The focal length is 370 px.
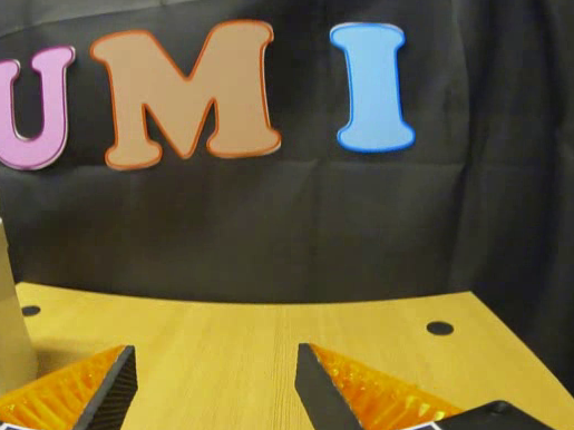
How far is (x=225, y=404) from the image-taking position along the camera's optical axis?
0.40 metres

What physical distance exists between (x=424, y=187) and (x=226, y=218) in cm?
38.9

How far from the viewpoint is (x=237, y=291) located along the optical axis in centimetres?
72.1

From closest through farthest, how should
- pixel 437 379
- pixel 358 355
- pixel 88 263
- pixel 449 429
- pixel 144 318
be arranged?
pixel 449 429
pixel 437 379
pixel 358 355
pixel 144 318
pixel 88 263

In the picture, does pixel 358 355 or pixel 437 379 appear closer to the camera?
pixel 437 379

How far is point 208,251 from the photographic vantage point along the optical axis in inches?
27.49

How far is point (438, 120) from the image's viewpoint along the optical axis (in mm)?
656

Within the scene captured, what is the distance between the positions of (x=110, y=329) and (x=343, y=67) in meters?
0.68

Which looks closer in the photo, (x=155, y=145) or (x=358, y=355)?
(x=358, y=355)

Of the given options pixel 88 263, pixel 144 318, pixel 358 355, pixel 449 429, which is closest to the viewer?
pixel 449 429

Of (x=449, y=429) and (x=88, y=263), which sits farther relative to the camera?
(x=88, y=263)

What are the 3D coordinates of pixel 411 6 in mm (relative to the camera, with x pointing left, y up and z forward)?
(-282, 473, 608)

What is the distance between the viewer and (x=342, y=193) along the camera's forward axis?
681 millimetres

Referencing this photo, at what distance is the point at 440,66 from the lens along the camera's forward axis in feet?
2.08

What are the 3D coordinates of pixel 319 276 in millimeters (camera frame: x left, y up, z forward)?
(-67, -136, 718)

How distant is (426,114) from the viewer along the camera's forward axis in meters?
0.65

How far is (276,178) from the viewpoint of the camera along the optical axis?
0.67 meters

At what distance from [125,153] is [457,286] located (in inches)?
29.84

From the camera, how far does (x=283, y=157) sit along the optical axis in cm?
66.3

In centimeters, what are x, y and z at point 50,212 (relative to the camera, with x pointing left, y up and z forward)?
(49.9, 0.9, 66.7)

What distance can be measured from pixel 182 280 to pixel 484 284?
667 millimetres

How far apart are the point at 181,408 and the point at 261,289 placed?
36.4cm

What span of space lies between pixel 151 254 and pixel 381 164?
0.49 m
